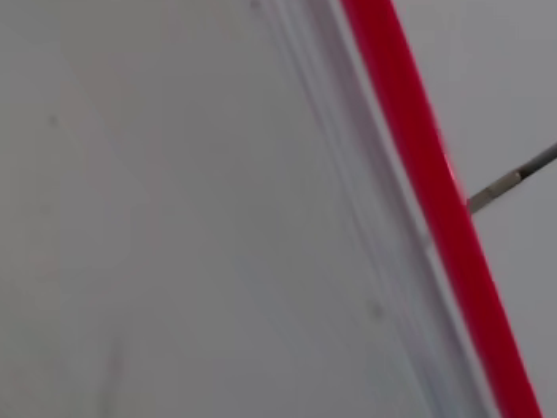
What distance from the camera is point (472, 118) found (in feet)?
1.098

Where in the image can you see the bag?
(127, 215)

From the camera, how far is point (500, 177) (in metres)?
0.329

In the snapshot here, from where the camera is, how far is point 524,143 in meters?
0.325

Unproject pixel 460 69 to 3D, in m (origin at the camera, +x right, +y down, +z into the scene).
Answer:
(0.064, -0.050, 0.337)

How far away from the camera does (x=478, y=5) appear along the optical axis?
1.094ft

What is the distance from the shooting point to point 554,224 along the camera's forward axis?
32.0 centimetres

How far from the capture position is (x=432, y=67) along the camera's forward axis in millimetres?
342

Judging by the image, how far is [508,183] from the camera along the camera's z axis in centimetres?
32.8

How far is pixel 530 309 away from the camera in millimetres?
324

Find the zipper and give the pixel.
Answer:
[448,215]

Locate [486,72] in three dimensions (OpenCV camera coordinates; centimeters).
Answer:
(7.3, -4.8, 33.2)
